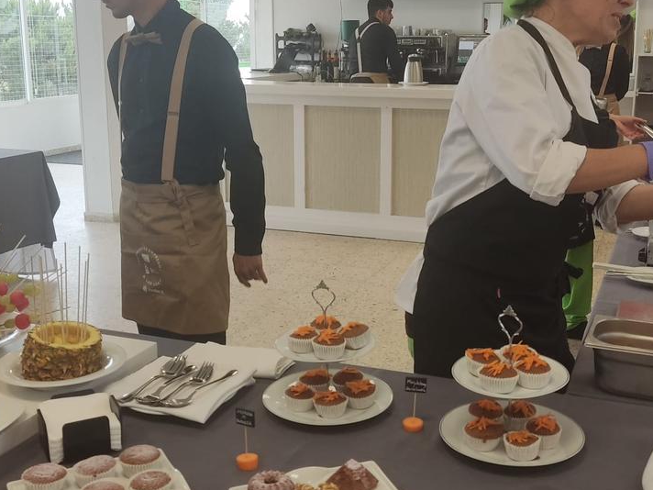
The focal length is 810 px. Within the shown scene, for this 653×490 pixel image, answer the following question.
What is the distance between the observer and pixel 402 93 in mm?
5382

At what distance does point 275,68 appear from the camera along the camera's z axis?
9.18 metres

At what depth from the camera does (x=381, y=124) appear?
554 cm

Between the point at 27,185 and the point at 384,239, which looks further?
the point at 384,239

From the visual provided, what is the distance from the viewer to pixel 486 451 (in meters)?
1.19

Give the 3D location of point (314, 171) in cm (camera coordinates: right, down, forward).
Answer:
(-9, -54, 587)

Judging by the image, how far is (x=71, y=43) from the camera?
408 inches

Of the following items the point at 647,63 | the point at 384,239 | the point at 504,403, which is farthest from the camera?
the point at 647,63

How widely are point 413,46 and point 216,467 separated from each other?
7.57 meters

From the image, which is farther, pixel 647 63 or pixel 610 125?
pixel 647 63

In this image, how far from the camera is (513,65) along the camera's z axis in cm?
147

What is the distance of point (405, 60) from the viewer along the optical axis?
820cm

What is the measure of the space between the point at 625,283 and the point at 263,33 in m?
8.89

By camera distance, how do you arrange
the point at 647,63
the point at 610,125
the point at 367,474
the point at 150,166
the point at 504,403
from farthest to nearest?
the point at 647,63 > the point at 150,166 > the point at 610,125 > the point at 504,403 > the point at 367,474

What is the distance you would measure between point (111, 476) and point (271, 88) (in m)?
4.90

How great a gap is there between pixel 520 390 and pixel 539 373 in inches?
1.7

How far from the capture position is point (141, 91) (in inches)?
85.1

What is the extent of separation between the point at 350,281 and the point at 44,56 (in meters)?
6.73

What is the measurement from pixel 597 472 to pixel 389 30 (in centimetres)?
624

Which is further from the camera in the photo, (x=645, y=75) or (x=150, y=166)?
(x=645, y=75)

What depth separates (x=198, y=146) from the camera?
7.08 feet

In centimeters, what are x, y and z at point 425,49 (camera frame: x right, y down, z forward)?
(101, -201, 825)

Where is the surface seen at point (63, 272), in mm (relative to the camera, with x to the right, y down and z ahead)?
(-472, 48, 1480)
